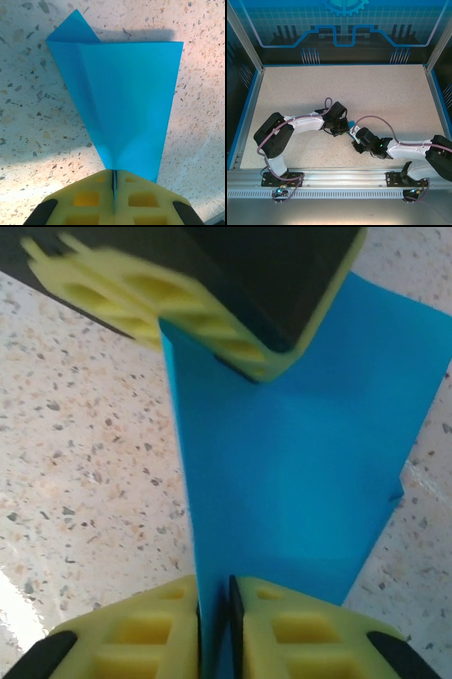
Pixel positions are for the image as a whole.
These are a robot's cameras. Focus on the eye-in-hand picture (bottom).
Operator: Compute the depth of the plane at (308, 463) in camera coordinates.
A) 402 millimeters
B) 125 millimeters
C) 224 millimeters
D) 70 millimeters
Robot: B) 125 millimeters
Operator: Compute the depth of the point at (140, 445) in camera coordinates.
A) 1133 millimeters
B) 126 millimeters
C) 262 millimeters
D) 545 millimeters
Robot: B) 126 millimeters
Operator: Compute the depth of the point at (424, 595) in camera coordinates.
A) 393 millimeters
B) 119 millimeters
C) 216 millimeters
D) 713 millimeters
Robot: B) 119 millimeters
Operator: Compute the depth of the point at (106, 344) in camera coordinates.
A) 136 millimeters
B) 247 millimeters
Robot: A) 136 millimeters
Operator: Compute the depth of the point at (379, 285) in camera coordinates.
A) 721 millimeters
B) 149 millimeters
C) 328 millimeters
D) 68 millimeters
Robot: B) 149 millimeters
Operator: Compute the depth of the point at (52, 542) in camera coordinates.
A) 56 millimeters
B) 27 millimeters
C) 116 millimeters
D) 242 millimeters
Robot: C) 116 millimeters
